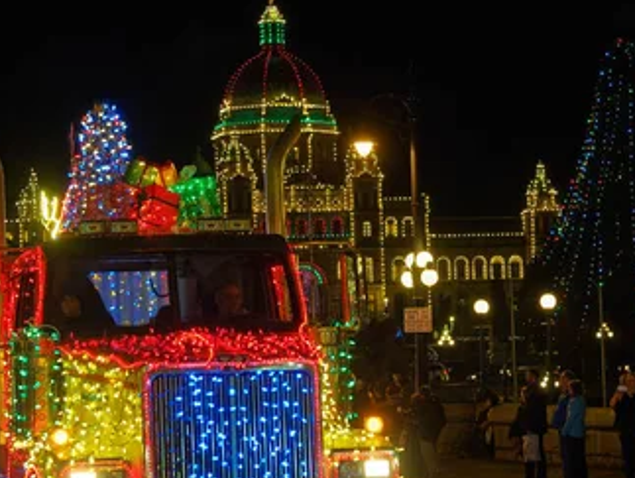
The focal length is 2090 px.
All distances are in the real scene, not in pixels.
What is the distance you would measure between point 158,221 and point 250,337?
9.06 ft

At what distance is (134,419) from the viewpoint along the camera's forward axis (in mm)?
13864

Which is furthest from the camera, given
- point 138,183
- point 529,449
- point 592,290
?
point 592,290

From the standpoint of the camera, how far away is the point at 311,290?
15418 millimetres

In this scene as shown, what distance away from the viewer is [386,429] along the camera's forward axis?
114 feet

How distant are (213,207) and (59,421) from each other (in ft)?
11.2

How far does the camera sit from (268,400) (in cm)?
1403

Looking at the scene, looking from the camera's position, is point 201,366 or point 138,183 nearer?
point 201,366

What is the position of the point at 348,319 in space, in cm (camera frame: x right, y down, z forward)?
(23, 59, 1535)

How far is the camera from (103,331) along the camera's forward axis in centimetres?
1458

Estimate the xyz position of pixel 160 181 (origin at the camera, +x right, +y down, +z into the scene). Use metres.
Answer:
(-1.31, -0.48, 17.46)

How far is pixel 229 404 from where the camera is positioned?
13.9 m

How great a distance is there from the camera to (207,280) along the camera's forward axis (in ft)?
50.1

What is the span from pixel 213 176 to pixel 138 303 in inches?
117

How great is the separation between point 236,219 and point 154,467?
263 centimetres

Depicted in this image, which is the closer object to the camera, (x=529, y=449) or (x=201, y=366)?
(x=201, y=366)

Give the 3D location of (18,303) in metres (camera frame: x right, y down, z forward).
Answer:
(-2.23, 0.48, 15.61)

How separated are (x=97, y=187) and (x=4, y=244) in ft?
4.11

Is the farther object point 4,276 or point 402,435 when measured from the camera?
point 402,435

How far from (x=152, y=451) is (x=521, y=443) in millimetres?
23982

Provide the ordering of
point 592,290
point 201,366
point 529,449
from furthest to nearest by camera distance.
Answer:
1. point 592,290
2. point 529,449
3. point 201,366

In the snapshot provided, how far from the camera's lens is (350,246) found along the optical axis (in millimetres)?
15970

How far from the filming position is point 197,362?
13934mm
